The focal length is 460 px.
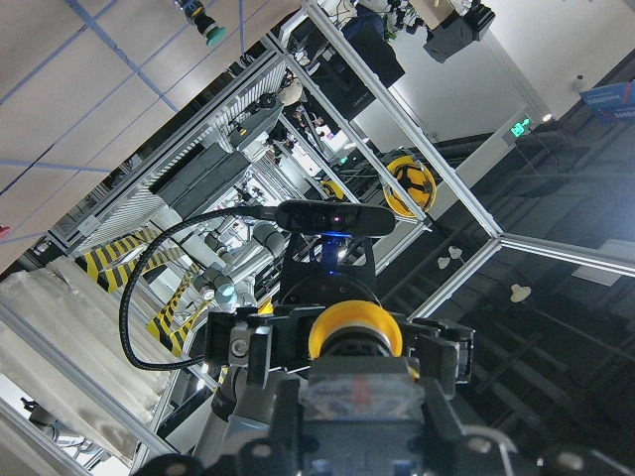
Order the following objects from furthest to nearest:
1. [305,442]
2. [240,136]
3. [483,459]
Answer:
[240,136]
[305,442]
[483,459]

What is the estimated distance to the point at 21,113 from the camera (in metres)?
0.62

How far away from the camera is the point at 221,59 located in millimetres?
1158

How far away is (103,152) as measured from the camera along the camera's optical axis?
1.05m

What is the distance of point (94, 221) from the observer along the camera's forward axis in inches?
74.55

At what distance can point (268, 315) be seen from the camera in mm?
241

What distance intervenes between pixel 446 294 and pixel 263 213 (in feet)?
3.78

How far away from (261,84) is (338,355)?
6.273 feet

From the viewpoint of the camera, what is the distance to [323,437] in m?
0.14

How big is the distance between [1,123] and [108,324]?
6.340 feet

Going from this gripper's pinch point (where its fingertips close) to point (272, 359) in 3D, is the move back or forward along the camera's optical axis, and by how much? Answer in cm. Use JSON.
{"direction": "forward", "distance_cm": 8.0}

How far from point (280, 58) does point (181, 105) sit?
2.394ft

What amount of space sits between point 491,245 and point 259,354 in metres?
1.29

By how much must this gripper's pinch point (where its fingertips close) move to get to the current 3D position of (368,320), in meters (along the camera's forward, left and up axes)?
(0.042, -0.009, 0.022)

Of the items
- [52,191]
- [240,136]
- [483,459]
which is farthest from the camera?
[240,136]

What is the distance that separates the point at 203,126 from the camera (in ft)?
6.07

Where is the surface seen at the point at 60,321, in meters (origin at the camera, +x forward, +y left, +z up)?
(2.196, 1.243, -0.392)

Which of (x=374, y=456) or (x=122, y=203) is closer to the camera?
(x=374, y=456)

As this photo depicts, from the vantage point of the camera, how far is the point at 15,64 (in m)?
0.52

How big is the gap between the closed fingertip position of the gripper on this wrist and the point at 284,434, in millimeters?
42

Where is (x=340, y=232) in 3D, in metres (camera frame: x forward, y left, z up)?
(0.326, -0.015, 0.005)

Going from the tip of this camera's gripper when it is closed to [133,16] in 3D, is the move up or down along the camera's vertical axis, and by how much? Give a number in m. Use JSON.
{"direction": "up", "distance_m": 0.365}

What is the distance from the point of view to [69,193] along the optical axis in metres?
1.13

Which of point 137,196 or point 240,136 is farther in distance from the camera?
point 240,136

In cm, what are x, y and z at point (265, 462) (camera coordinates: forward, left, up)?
(11.5, 1.4, -5.6)

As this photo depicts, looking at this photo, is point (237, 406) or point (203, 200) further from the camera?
point (203, 200)

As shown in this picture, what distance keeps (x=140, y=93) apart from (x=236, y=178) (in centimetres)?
122.3
